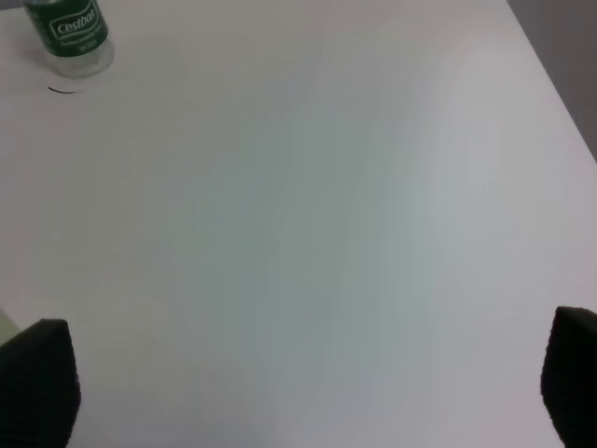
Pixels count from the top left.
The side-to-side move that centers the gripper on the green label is 7 inches to the left.
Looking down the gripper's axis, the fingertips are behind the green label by 15 inches.
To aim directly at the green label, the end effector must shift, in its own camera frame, up.
